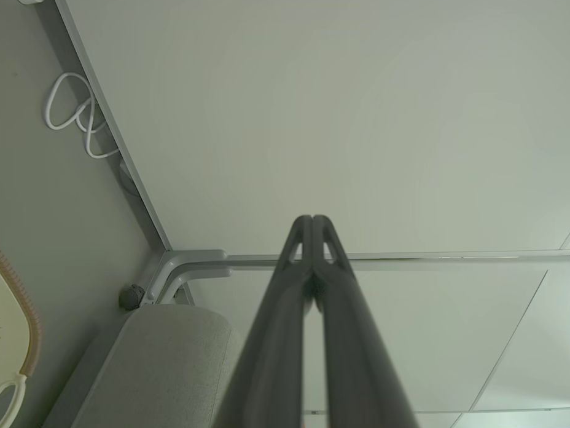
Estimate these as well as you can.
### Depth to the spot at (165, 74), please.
61.5 cm

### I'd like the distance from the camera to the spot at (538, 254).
80.8 cm

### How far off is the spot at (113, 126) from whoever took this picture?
69.6 cm

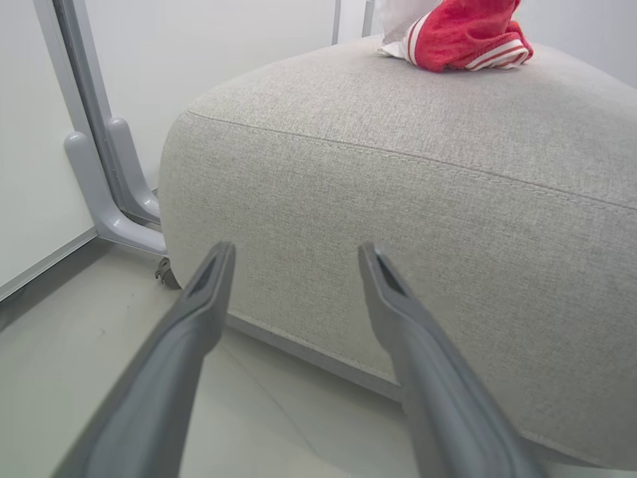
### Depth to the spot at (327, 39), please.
128.3 cm

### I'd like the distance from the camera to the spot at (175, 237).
35.3 cm

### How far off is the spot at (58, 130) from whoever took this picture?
44.8 cm

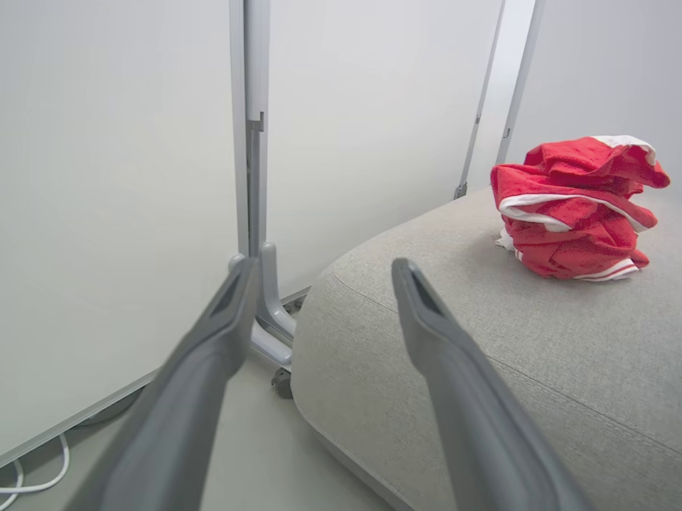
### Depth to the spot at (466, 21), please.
108.4 cm

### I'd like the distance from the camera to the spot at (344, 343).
41.4 cm

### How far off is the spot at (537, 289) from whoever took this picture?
38.9 cm

